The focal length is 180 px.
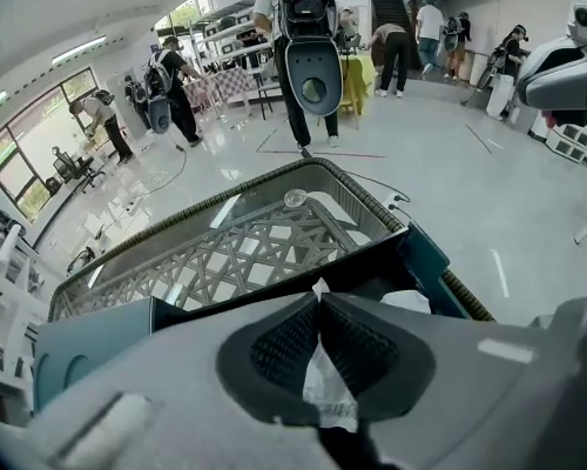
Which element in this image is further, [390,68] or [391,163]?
[390,68]

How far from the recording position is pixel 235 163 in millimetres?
1586

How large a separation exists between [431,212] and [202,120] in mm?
3875

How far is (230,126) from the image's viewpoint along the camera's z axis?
2248mm

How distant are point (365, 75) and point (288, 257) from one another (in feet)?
5.918

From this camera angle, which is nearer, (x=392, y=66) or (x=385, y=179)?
(x=385, y=179)

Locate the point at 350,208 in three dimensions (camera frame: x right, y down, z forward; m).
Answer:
(0.071, -0.032, 0.211)

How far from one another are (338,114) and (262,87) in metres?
1.075

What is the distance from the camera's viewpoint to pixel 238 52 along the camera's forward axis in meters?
1.970

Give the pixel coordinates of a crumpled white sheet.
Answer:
(324, 384)

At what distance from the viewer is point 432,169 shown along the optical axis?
42.21 inches

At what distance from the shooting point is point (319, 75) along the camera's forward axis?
807 millimetres

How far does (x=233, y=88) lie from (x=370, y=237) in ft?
9.577

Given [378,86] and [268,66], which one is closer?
[268,66]

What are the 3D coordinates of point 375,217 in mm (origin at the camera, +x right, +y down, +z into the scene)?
(92, -18, 187)

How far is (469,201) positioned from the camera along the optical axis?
2.790 ft

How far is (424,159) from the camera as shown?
1.152 m

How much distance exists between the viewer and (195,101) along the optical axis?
199.1cm
